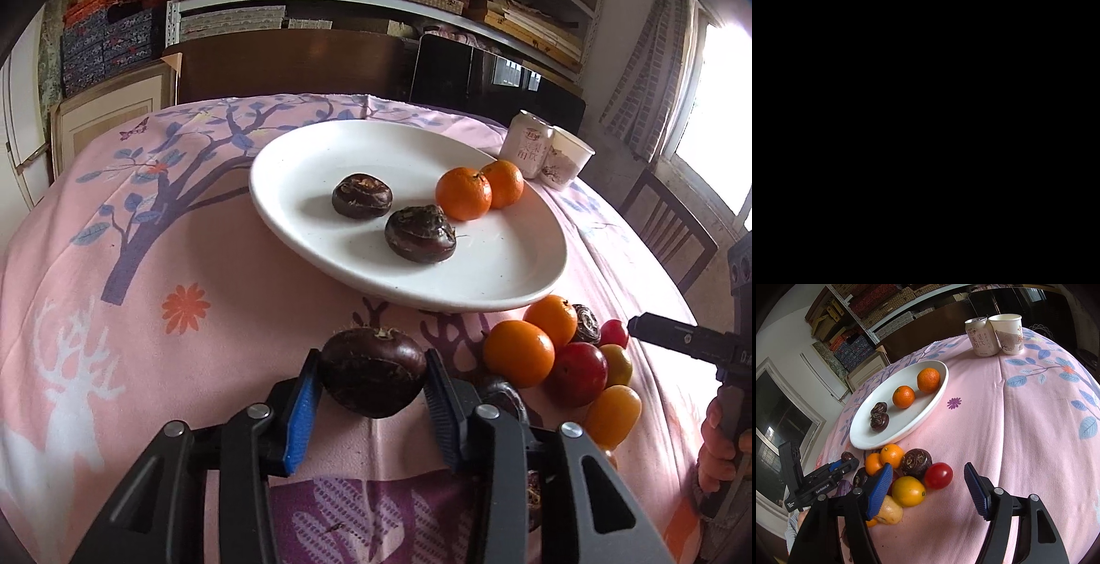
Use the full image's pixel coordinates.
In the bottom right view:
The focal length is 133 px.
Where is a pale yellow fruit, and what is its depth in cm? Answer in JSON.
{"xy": [890, 512], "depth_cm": 12.0}
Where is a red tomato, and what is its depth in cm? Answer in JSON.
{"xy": [938, 476], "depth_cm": 12.9}
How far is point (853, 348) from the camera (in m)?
1.10
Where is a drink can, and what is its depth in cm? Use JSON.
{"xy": [982, 338], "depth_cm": 21.4}
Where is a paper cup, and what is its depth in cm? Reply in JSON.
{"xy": [1009, 334], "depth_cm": 17.0}
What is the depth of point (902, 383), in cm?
34.5
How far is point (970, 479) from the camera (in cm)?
9.6
